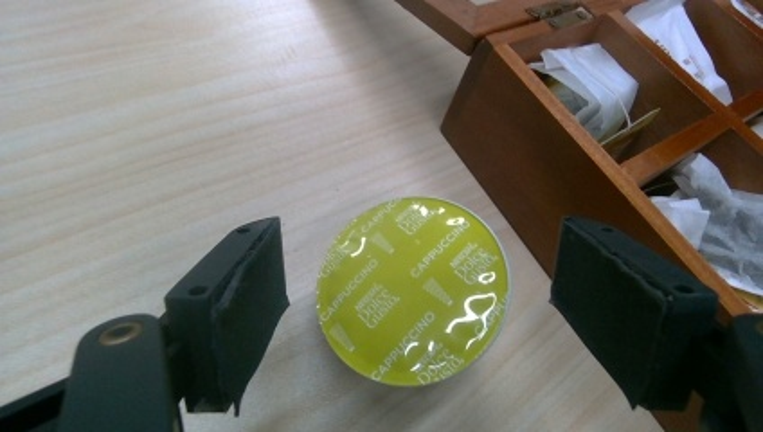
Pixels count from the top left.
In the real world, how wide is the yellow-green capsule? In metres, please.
0.054 m
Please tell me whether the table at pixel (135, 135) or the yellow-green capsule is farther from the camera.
the table
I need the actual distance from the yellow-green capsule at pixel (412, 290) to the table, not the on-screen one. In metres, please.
0.123 m
